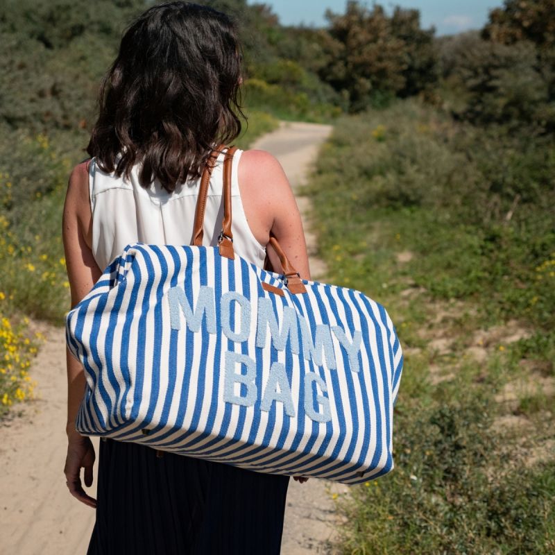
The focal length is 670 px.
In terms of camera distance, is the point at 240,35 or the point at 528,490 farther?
the point at 528,490

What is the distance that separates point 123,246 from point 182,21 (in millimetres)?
469

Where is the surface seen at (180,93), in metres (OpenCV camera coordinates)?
(-0.20, -0.37, 1.34)

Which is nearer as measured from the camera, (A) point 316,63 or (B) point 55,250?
(B) point 55,250

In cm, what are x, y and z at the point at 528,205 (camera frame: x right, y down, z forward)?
(281, -80, 750)

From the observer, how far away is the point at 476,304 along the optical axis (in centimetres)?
564

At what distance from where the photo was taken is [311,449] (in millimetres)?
1197

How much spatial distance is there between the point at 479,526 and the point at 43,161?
659 centimetres

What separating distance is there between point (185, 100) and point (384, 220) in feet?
25.0

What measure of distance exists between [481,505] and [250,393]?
197cm

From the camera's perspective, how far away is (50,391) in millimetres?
4172

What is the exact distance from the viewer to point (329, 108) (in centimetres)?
3020

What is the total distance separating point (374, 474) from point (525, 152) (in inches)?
341

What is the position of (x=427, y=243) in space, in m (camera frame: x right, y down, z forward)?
(1.64, -0.38, 7.32)

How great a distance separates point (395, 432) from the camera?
11.3 feet

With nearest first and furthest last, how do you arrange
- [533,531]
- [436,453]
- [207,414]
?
[207,414], [533,531], [436,453]

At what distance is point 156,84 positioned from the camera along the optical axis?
4.42 feet

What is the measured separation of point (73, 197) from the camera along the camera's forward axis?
143 cm

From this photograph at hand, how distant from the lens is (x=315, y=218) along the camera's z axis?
9312 millimetres

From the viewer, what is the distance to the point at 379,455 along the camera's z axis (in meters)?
1.26

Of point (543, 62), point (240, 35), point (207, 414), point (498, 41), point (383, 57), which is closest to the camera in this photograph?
point (207, 414)

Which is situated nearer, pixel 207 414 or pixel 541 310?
pixel 207 414

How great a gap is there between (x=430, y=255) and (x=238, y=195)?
5.85 m
